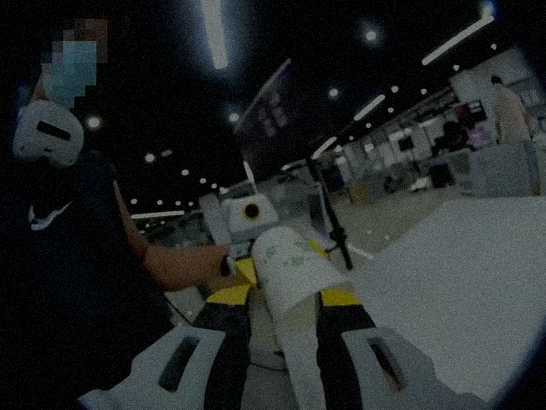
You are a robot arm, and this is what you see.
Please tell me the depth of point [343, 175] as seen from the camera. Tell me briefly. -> It's 6.0 m away.
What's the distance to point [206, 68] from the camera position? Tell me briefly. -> 1.5 m.
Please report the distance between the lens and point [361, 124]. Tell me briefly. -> 5.4 m from the camera.
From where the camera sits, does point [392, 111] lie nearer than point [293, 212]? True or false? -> True
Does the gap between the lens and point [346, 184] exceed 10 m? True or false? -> False
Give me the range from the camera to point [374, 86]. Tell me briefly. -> 3.0 m from the camera.
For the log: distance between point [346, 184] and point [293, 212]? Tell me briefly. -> My estimate is 2.3 m.
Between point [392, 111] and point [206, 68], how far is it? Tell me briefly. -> 5.7 m or so.
